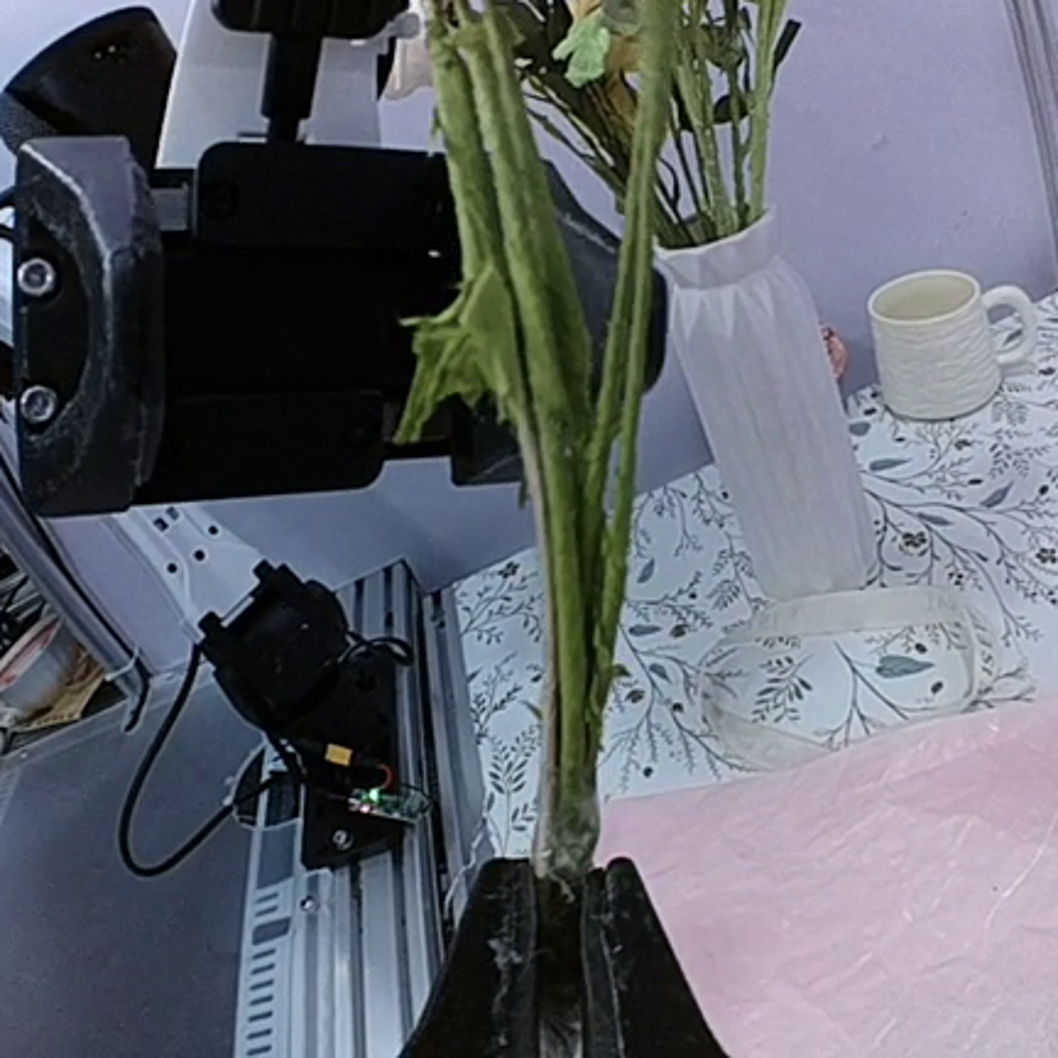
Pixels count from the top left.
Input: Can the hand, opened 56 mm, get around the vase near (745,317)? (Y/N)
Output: N
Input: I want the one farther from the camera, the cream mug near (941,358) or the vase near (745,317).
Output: The cream mug
